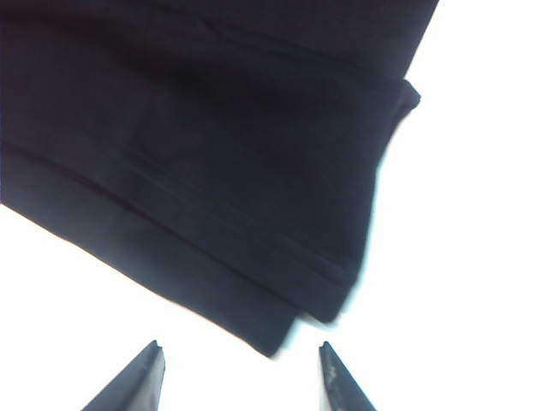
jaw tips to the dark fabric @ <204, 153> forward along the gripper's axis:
90 millimetres
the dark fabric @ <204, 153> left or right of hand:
left
